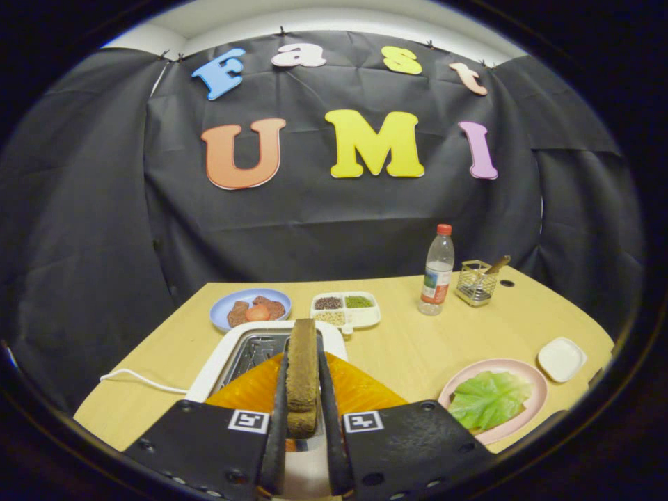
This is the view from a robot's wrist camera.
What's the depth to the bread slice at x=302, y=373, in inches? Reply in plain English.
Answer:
The estimated depth of the bread slice at x=302, y=373 from the camera is 3.7 in.
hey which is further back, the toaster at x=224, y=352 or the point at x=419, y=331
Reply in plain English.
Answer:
For the toaster at x=224, y=352 versus the point at x=419, y=331, the deeper object is the point at x=419, y=331.
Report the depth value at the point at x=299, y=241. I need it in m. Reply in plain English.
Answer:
The distance between the lens and the point at x=299, y=241 is 0.769 m.
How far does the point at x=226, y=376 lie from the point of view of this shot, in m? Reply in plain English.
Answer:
Relative to the camera, the point at x=226, y=376 sits at a depth of 0.135 m.
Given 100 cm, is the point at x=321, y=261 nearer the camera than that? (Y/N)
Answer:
Y.
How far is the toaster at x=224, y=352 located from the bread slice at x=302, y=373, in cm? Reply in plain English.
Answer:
The direct distance between the toaster at x=224, y=352 and the bread slice at x=302, y=373 works out to 10.8 cm.
